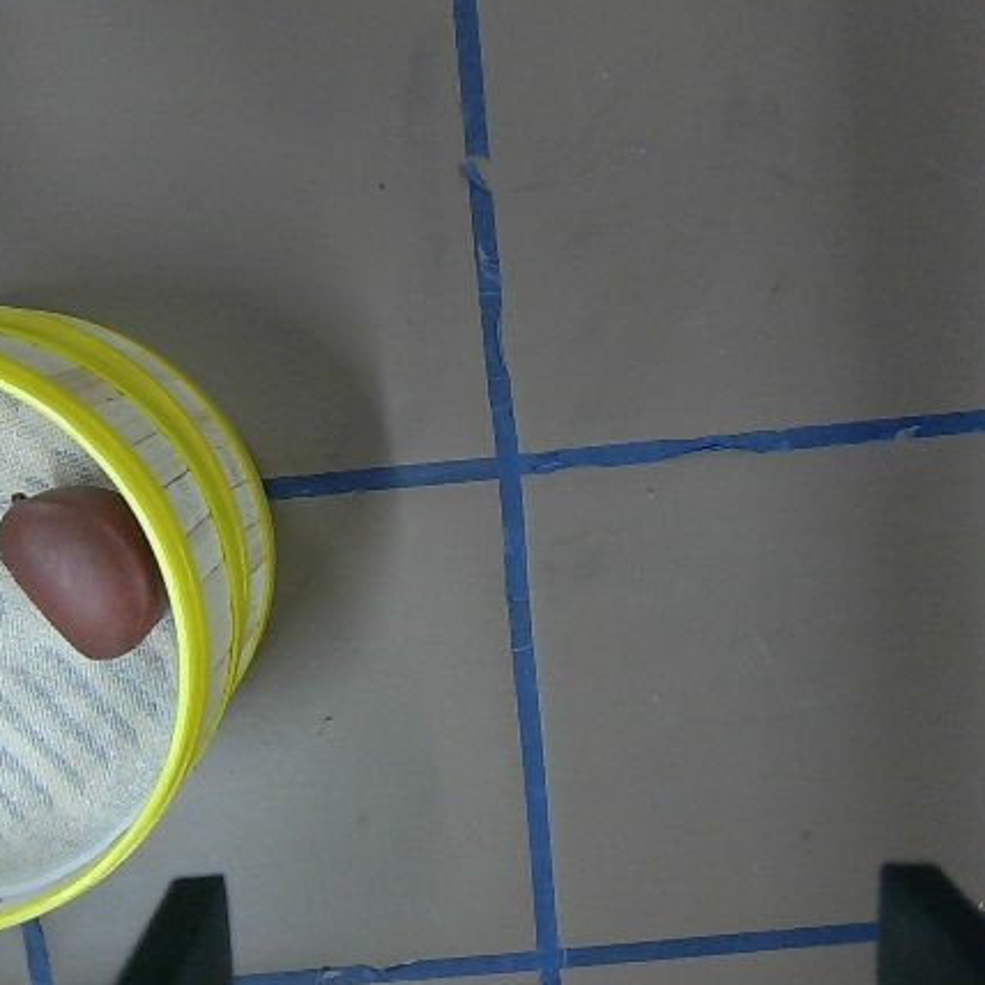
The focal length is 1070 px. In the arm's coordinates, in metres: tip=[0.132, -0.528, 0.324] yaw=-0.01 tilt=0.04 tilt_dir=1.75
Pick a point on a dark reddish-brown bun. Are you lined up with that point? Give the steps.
Dark reddish-brown bun: pixel (84, 571)
Spot straight below the gripper: (501, 581)
Error right in the picture: about -0.147 m
Error up in the picture: about 0.024 m
Picture right, in the arm's axes = (cos(yaw), sin(yaw)) = (cos(-0.01), sin(-0.01)) = (1.000, -0.010)
Picture up, in the arm's axes = (-sin(yaw), cos(yaw)) = (0.010, 1.000)
Move = error right * picture right + error up * picture up = -0.147 * (1.000, -0.010) + 0.024 * (0.010, 1.000) = (-0.147, 0.025) m
New position = tip + move = (0.132, -0.528) + (-0.147, 0.025) = (-0.015, -0.503) m
Length of the move = sqrt((-0.147)^2 + 0.025^2) = 0.149 m
Lined up (within 0.02 m)? 0.149 >= 0.02, so no
